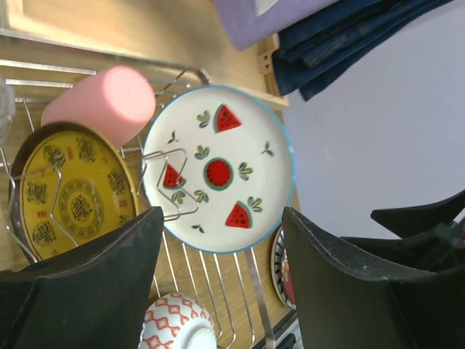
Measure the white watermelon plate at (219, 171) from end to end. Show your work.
True size ≈ 20.3 cm
Endpoints: (219, 86), (219, 252)
Size in the image = 252 − 86 = 166 px
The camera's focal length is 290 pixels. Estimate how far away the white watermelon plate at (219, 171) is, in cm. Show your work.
Distance from the camera = focal length × true size ÷ size in the image = 290 × 20.3 ÷ 166 = 35.5 cm
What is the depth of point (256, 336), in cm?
54.1
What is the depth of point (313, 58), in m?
0.404
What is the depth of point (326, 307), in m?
0.083
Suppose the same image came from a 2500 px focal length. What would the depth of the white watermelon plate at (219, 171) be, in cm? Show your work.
Distance from the camera = focal length × true size ÷ size in the image = 2500 × 20.3 ÷ 166 = 305.7 cm
